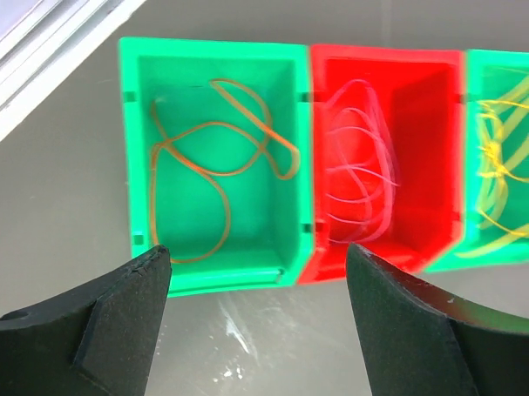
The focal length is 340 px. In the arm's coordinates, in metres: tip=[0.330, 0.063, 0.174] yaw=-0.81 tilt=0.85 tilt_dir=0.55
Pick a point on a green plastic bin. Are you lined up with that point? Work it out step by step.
Green plastic bin: pixel (266, 251)
Where the gripper would land if it went straight down: (218, 223)
Gap right in the image ≈ 0.042 m
Gap up in the image ≈ -0.026 m
Image right, in the arm's axes = (cos(yaw), sin(yaw)) = (cos(-0.81), sin(-0.81)) = (0.689, -0.724)
Image up, in the arm's axes = (-sin(yaw), cos(yaw)) = (0.724, 0.689)
Move = gap right × image right + gap up × image up = 0.042 × (0.689, -0.724) + (-0.026) × (0.724, 0.689) = (0.010, -0.048) m
Target = tip + move = (0.330, 0.063) + (0.010, -0.048) = (0.340, 0.015) m
Length of the move = √(0.010² + (-0.048)²) = 0.049 m
Lined up (within 0.02 m)? 0.049 ≥ 0.02, so no
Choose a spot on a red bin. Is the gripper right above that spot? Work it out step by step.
Red bin: pixel (400, 95)
Where the gripper would land if it went straight down: (218, 223)
Gap right in the image ≈ 0.163 m
Gap up in the image ≈ 0.115 m
Image right, in the arm's axes = (cos(yaw), sin(yaw)) = (cos(-0.81), sin(-0.81)) = (0.689, -0.724)
Image up, in the arm's axes = (-sin(yaw), cos(yaw)) = (0.724, 0.689)
Move = gap right × image right + gap up × image up = 0.163 × (0.689, -0.724) + 0.115 × (0.724, 0.689) = (0.196, -0.039) m
Target = tip + move = (0.330, 0.063) + (0.196, -0.039) = (0.526, 0.024) m
Length of the move = √(0.196² + (-0.039)²) = 0.200 m
Lined up (within 0.02 m)? 0.200 ≥ 0.02, so no
